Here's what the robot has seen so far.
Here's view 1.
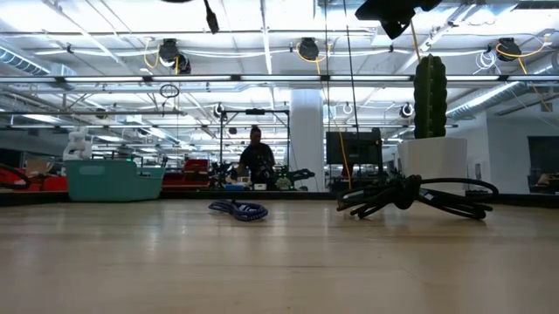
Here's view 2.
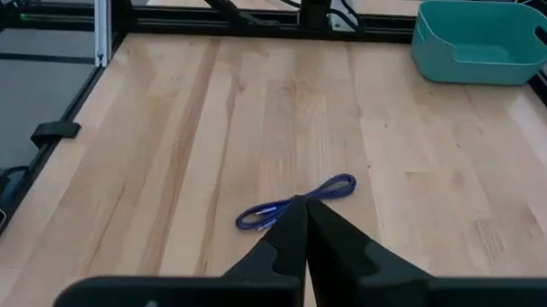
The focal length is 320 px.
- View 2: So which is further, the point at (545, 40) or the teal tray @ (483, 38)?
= teal tray @ (483, 38)
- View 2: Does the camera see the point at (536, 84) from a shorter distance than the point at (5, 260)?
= no
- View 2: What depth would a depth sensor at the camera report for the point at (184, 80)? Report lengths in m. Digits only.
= 0.523
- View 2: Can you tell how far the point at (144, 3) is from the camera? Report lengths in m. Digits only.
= 0.674
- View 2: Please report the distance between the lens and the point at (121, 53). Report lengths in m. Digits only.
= 0.575
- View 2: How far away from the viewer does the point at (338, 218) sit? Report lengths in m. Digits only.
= 0.089
